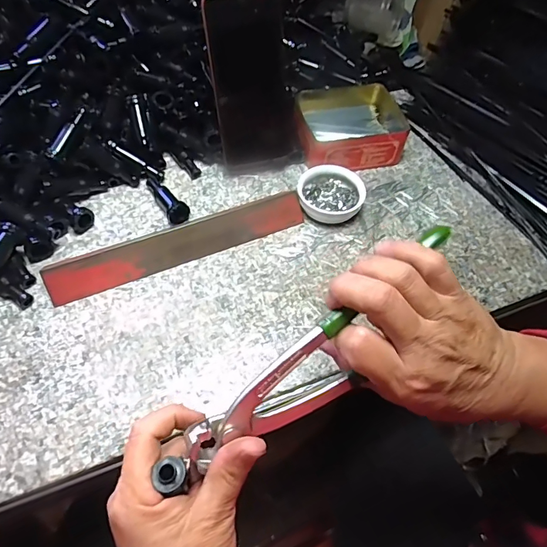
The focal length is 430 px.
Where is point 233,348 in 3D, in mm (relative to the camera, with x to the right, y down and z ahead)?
(-35, 67, 382)

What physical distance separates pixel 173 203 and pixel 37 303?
160 millimetres

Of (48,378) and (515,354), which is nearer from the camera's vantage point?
(515,354)

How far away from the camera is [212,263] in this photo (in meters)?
0.434

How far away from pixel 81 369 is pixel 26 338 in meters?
0.062

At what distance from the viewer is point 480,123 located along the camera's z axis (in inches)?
20.65

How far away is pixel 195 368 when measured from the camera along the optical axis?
1.215 ft

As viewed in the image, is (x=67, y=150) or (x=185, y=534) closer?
(x=185, y=534)

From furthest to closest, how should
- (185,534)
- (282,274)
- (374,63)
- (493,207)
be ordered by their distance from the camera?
(374,63) → (493,207) → (282,274) → (185,534)

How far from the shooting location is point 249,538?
0.849m

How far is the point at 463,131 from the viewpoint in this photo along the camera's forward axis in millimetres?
528

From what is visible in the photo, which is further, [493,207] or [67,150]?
[493,207]

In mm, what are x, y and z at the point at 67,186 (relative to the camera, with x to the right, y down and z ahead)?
(-216, -91, 451)

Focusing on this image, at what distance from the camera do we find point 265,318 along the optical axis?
0.402m

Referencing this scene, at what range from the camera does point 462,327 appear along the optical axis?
24.3cm

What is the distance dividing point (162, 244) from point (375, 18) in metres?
0.508

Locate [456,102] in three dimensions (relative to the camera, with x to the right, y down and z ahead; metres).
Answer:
(0.233, -0.218, 0.548)

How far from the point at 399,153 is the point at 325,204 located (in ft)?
0.398

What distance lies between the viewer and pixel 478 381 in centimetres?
24.8

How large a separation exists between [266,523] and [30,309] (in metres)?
0.687

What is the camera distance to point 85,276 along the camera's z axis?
403mm

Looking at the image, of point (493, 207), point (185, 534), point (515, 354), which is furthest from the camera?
point (493, 207)

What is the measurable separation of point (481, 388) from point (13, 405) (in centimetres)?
34.5
